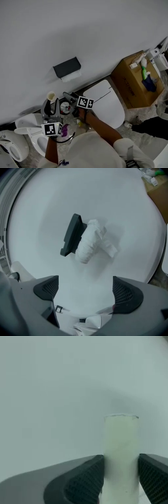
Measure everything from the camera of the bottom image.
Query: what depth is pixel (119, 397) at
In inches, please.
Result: ~16.4 in
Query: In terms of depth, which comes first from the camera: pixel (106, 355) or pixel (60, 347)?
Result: pixel (60, 347)
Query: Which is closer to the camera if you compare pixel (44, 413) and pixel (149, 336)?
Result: pixel (44, 413)
